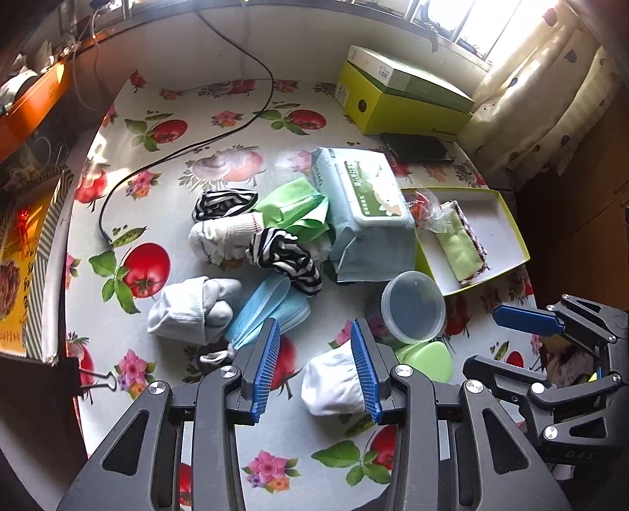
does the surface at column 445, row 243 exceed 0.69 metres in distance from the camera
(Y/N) N.
